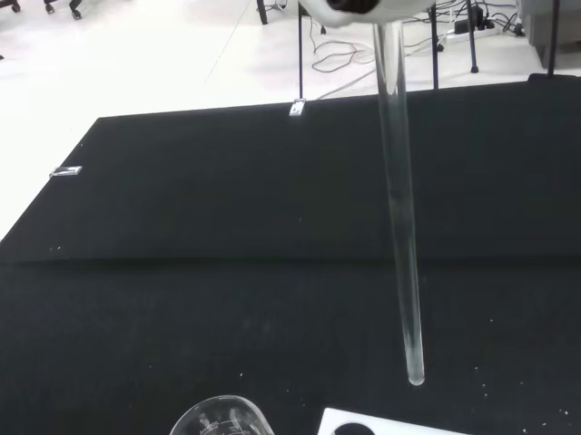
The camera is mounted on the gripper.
### The spot at pixel 546,140 closer than 52 cm to the lens? (Y/N)
N

### depth from camera for the spot at pixel 427,46
Answer in cm.
253.4

### How far is the spot at pixel 262,211 from me, looking through this camera (cm)?
66.7

### Is the separation between the spot at pixel 132,30 and the camera under 500 cm? (Y/N)
Y

### Tell me how far into the scene the spot at pixel 250,378 sits, measured from the camera. Answer in cm.
49.6

### Compare the depth of the spot at pixel 434,61 and the spot at pixel 330,188. Which is farther?
spot at pixel 434,61

### What is the direct line distance between the spot at pixel 262,211 and the spot at pixel 427,46 (cm)?
212.2

